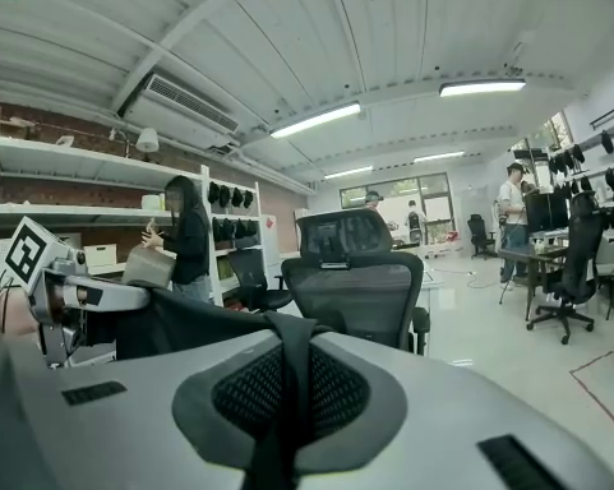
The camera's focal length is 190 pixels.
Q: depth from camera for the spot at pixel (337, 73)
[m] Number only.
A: 1.80
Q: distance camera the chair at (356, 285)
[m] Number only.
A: 0.69
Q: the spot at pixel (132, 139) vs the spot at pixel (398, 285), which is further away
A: spot at pixel (132, 139)
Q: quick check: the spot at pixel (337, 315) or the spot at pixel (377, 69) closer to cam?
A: spot at pixel (337, 315)
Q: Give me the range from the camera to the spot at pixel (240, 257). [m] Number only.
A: 2.35
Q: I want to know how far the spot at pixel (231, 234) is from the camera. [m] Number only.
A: 2.29
